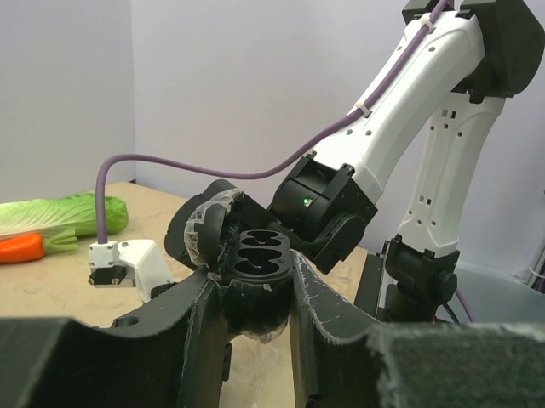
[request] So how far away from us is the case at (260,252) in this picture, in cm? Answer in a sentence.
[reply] Looking through the camera, the case at (260,252) is about 12.8 cm away.
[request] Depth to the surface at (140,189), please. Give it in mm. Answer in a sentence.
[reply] The depth of the surface at (140,189) is 896 mm.
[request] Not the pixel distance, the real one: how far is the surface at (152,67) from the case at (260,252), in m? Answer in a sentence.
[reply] As the crow flies, the surface at (152,67) to the case at (260,252) is 0.890 m.
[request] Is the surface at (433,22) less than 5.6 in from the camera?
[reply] nope
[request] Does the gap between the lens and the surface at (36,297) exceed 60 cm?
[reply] nope
